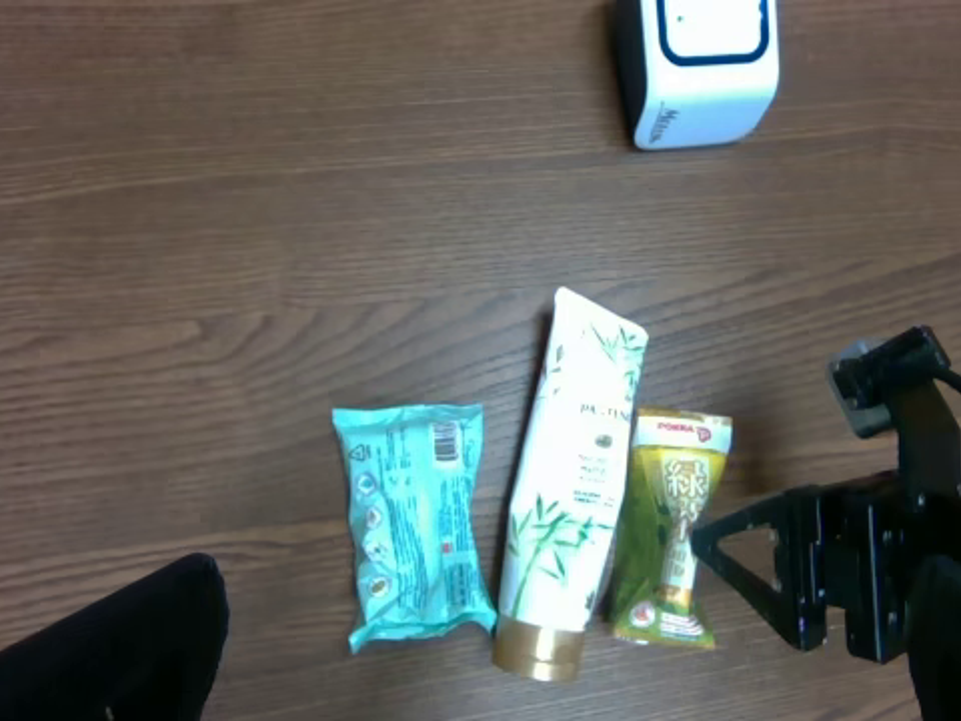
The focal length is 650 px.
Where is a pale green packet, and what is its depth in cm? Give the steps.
Position in the image: (413, 447)
Edges: (406, 406), (422, 638)
Span in the image = sqrt((422 - 406)**2 + (638 - 406)**2) = 233 px
Physical span ~ 12.7 cm
Depth = focal length * physical span / span in the image = 650 * 12.7 / 233 = 35.4 cm
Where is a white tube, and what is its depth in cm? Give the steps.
Position in the image: (567, 491)
Edges: (528, 676), (607, 310)
Span in the image = sqrt((607 - 528)**2 + (676 - 310)**2) = 374 px
Physical span ~ 20.9 cm
Depth = focal length * physical span / span in the image = 650 * 20.9 / 374 = 36.3 cm
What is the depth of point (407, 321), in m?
0.401
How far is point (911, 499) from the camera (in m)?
0.260
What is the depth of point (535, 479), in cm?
36.8
